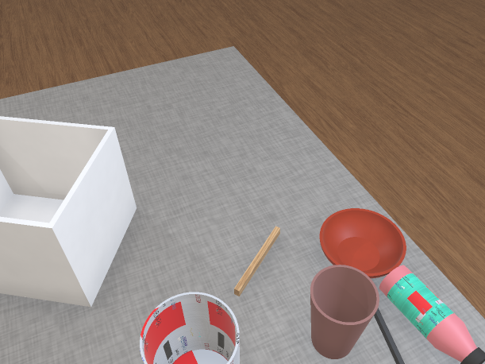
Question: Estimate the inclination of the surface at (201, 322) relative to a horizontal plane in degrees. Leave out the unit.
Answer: 88

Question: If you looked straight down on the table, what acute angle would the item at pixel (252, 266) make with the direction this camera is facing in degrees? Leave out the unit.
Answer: 31

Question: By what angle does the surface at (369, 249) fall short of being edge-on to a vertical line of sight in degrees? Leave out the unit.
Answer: 90

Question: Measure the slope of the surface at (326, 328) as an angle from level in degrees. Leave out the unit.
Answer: 84

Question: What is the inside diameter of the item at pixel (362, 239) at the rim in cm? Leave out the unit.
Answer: 11

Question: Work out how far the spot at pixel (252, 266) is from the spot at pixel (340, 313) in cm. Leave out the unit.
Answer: 14

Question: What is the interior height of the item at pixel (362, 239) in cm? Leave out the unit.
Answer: 3

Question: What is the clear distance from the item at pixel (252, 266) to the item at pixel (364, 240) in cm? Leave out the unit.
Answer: 6

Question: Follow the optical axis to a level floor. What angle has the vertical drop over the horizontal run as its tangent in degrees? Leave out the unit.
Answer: 44

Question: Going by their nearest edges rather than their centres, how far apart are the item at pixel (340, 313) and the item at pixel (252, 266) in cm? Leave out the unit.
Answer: 11

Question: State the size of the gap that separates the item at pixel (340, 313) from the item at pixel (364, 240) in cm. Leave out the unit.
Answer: 5

